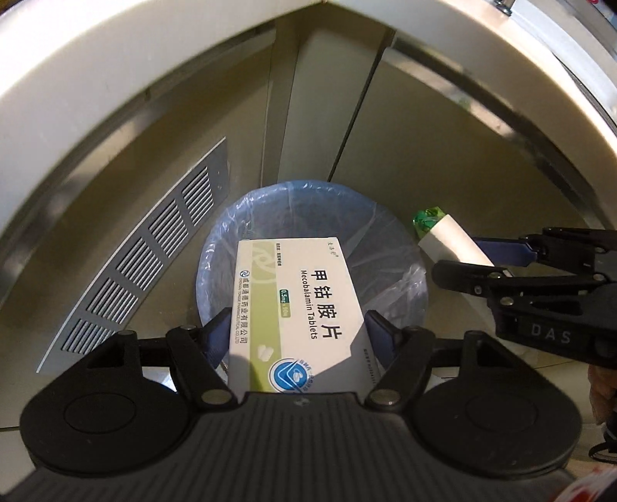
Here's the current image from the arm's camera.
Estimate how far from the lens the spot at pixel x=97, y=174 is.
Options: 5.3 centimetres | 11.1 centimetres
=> 11.1 centimetres
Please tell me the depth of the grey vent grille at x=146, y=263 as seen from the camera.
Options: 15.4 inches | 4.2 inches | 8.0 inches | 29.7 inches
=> 8.0 inches
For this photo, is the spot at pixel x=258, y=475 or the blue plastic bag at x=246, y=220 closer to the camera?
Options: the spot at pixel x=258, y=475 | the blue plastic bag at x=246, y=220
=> the spot at pixel x=258, y=475
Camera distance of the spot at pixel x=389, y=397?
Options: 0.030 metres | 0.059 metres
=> 0.059 metres
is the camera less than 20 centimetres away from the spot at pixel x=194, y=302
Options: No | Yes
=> No
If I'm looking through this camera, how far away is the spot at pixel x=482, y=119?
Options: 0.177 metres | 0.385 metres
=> 0.177 metres
